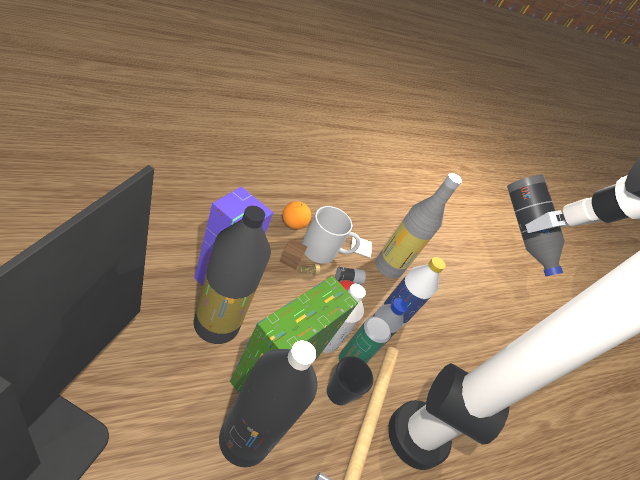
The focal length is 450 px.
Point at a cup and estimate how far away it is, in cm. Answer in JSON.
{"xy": [351, 379], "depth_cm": 84.6}
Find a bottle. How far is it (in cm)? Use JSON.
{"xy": [417, 287], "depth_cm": 90.0}
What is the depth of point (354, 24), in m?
2.062
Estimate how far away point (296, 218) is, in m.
1.039
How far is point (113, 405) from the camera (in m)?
0.701
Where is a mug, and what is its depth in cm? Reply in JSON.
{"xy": [325, 241], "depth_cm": 98.5}
